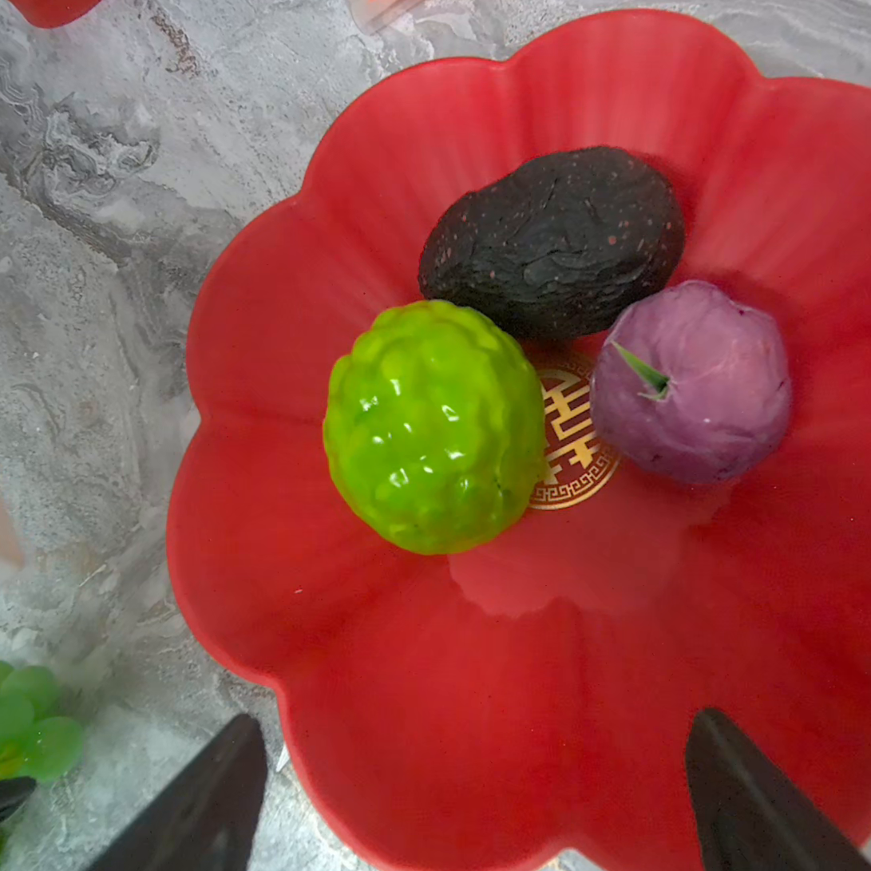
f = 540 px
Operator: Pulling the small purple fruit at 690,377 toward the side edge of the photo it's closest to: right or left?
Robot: Right.
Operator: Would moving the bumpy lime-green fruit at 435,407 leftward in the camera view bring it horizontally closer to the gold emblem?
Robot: No.
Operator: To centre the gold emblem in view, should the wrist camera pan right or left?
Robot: Right.
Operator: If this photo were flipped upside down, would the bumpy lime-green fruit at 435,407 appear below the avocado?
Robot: No.
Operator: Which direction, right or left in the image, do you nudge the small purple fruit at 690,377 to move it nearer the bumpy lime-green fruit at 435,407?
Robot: Left.
